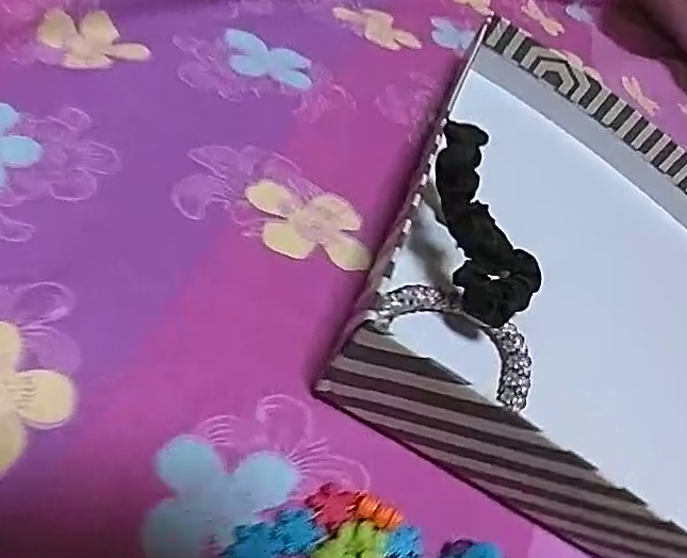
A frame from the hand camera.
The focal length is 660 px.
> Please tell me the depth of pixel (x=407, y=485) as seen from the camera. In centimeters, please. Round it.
18 cm.
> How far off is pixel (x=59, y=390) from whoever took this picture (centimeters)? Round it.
15 cm.
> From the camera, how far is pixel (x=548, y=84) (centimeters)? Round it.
32 cm.
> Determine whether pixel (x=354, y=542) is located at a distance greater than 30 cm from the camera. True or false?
False.
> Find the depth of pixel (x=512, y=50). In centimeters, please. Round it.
32 cm.
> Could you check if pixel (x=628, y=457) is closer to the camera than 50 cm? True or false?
True.
